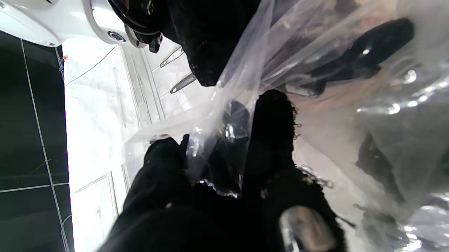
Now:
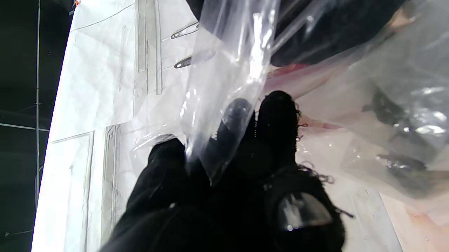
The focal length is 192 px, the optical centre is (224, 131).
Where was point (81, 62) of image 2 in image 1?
[83, 110]
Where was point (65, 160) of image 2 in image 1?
[90, 206]
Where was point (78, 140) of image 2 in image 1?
[98, 184]
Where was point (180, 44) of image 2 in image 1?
[170, 71]
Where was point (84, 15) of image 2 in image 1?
[74, 67]
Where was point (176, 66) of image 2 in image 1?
[172, 91]
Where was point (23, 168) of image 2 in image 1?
[47, 226]
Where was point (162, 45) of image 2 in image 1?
[154, 75]
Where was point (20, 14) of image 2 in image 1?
[11, 81]
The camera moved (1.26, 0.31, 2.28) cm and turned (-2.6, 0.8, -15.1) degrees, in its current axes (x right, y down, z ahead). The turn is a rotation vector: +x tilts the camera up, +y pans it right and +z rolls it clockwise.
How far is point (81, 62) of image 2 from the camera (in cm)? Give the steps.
In image 1: (83, 110)
Lens distortion: small
Without the rotation = (83, 110) rotated by (2.6, -0.8, 15.1) degrees = (89, 64)
Disparity in x = 89 − 81 = 8 px, too small to triangulate
Estimated depth ≈ 69.9 cm
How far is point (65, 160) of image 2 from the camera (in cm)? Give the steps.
In image 1: (90, 206)
Lens distortion: small
Without the rotation = (90, 206) rotated by (2.6, -0.8, 15.1) degrees = (74, 159)
Disparity in x = 74 − 65 = 9 px, too small to triangulate
Estimated depth ≈ 59.8 cm
